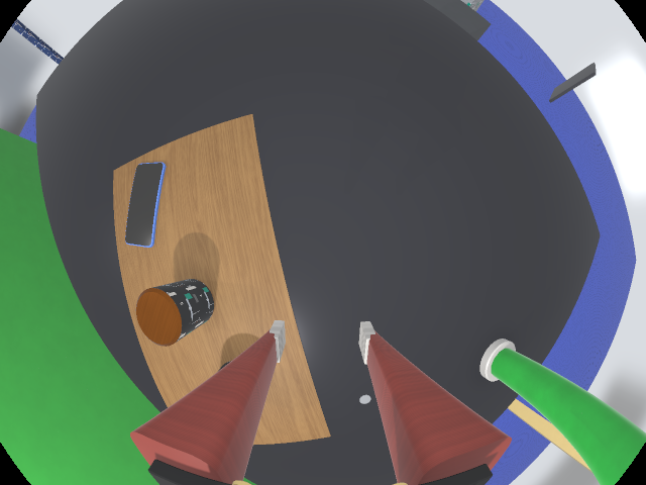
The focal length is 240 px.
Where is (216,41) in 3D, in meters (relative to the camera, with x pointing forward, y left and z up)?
(0.347, 0.233, 0.439)

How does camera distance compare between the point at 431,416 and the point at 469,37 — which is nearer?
the point at 431,416

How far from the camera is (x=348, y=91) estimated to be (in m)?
0.355

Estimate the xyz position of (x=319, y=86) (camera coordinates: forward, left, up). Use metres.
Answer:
(0.353, 0.006, 0.274)

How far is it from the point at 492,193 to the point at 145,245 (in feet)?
2.066

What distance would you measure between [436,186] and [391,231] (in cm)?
11.6

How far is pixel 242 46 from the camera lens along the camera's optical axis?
34.9 cm

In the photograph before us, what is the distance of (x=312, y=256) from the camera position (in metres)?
0.344

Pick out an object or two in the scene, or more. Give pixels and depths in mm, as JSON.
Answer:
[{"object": "can", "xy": [174, 310], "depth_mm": 224}, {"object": "phone", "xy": [144, 204], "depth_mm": 324}, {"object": "coin", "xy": [364, 399], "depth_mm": 339}]

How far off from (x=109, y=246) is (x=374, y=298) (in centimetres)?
50.1

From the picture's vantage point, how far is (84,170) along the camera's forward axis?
326 millimetres

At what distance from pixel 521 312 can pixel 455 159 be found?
34.8 centimetres

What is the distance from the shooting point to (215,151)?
340 millimetres

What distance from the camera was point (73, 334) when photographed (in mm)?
374

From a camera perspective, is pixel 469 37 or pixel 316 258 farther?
pixel 469 37

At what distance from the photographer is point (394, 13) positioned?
36.9cm

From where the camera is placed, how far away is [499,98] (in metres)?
0.373
